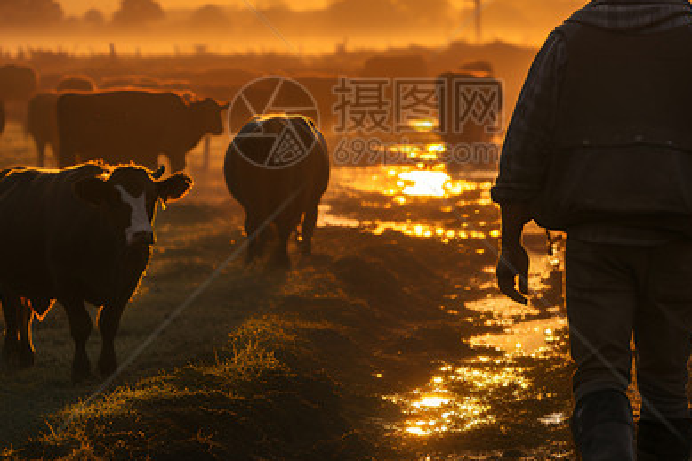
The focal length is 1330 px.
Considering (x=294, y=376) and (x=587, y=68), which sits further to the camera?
(x=294, y=376)

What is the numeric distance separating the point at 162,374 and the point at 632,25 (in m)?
5.81

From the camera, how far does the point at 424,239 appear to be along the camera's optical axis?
19.8 m

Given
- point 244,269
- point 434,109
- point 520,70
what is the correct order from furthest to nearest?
1. point 520,70
2. point 434,109
3. point 244,269

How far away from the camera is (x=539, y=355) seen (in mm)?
12388

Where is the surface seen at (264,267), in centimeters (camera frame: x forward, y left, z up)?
(1689, 103, -47)

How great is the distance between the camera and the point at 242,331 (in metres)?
12.4

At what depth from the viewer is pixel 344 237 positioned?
19.9 meters

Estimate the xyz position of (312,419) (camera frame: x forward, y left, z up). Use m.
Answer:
(10.12, 0.25, -1.41)

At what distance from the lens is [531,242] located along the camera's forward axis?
20227 millimetres

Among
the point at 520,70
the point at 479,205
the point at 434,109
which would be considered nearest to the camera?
the point at 479,205

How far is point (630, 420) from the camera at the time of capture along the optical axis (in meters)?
6.08

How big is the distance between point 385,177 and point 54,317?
16.5 metres

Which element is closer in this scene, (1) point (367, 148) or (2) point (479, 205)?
(2) point (479, 205)

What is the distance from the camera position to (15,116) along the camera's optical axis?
47670mm

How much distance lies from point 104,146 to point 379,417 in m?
18.1

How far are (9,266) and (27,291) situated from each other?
260 mm

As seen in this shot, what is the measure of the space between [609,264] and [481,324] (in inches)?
323

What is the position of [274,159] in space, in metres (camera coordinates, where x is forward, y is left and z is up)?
(17.90, 0.96, 0.96)

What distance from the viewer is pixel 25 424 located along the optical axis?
30.1ft

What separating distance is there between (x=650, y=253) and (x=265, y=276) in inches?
409

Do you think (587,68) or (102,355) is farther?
(102,355)

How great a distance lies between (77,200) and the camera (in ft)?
36.3
